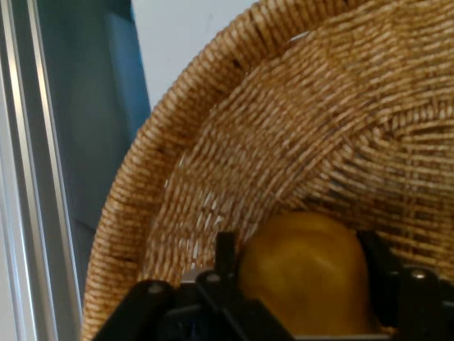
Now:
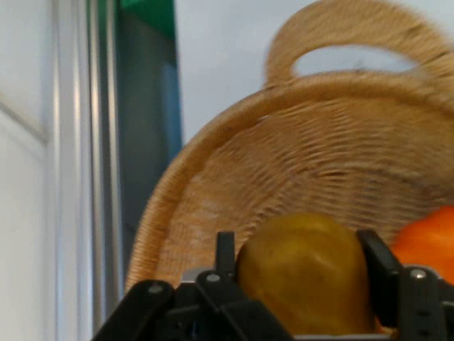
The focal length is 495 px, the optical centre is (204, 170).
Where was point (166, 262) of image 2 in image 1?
hidden
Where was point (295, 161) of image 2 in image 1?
[352, 114]
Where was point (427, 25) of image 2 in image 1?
out of view
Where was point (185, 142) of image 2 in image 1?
[153, 105]
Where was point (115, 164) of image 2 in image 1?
[53, 149]
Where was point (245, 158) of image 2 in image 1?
[265, 118]
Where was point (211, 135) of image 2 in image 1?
[207, 78]
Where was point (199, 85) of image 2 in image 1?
[165, 14]
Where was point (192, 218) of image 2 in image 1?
[181, 230]
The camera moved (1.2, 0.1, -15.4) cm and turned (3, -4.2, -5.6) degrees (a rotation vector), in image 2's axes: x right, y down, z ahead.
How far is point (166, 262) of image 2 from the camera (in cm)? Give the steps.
Match in image 1: hidden, so can't triangulate
Depth ≈ 36.1 cm
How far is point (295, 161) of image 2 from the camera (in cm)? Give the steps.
Match in image 1: (352, 114)
Lens distortion: small
Without the rotation = (352, 114) rotated by (-3, 4.2, 5.6) degrees = (395, 156)
Shift in x = 395 - 295 = 100 px
Pixels from centre = 395 - 204 = 191 px
Depth = (focal length * move right - pixels from centre * move ahead) / shift = (495 * 1.2 - 191 * (-15.4)) / 100 = (594 - (-2941.4)) / 100 = 3535.4 / 100 = 35.4 cm
